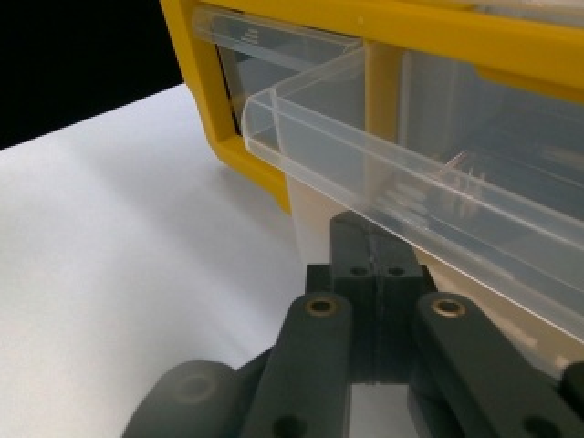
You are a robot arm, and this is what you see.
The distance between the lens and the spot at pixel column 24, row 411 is 6.5 in.
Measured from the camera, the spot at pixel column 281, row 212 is 9.5 in away.
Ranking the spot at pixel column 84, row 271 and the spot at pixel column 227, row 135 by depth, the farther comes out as the spot at pixel column 227, row 135.
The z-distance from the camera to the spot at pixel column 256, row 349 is 6.8 in.
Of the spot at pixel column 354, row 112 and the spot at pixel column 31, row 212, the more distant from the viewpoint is the spot at pixel column 31, row 212.
